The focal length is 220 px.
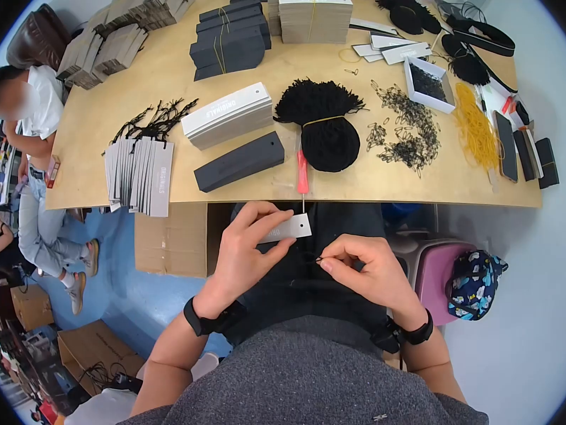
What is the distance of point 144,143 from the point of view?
1.026ft

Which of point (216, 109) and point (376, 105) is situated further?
point (376, 105)

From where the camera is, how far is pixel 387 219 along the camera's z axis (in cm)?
96.4

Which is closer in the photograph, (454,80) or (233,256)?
(233,256)

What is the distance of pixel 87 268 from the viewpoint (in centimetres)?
98.0

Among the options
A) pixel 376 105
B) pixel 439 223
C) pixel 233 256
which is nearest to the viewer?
pixel 233 256

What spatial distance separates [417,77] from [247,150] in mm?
361

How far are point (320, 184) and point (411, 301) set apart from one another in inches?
8.03

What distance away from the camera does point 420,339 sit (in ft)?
0.743

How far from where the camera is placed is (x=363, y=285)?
223 mm

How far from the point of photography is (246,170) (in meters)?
0.283

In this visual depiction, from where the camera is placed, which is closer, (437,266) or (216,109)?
(216,109)

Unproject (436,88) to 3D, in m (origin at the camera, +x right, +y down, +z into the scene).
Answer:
(0.309, -0.254, 0.304)

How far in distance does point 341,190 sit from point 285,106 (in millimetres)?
153

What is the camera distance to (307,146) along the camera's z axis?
0.288 meters

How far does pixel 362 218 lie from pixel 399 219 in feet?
2.324

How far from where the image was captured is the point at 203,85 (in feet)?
1.123

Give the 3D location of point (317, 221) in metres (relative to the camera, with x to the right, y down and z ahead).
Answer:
(0.080, 0.020, 0.495)

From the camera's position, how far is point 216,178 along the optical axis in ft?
0.915

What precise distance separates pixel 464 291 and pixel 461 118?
0.482m

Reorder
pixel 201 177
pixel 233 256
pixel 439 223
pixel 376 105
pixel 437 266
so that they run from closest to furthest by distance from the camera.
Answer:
1. pixel 233 256
2. pixel 201 177
3. pixel 376 105
4. pixel 437 266
5. pixel 439 223

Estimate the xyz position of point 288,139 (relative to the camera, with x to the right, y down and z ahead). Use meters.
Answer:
(0.008, -0.111, 0.320)

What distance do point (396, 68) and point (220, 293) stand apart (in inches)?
19.73
